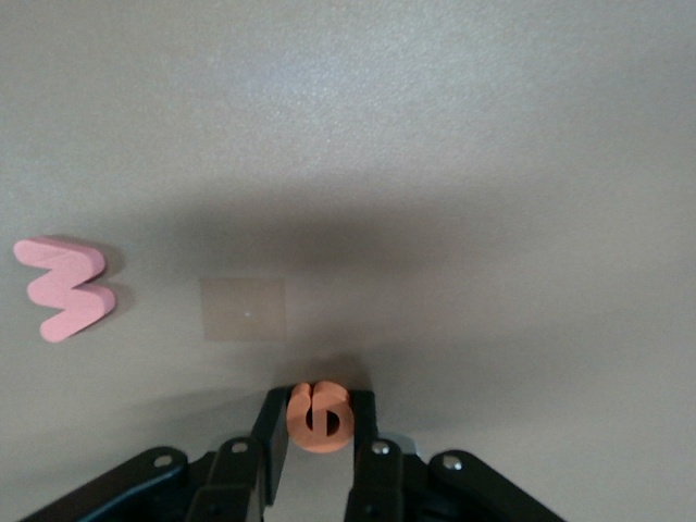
Distance of the point at (127, 231) relative to the point at (626, 402), in centimetres?
19.2 cm.
What distance separates the point at (626, 402) from the camera, in centimetres?
15.8 cm.
Give me the depth of the point at (127, 231). I need it in centimetres.
14.3 cm.
Looking at this photo, what's the depth of the point at (666, 418), in centimetres?
15.9 cm.
Could you estimate how far the point at (224, 389) is from the camera, in centimetres?
15.6 cm.
Between the point at (17, 397) and the point at (476, 47), what's closest to the camera?
The point at (476, 47).
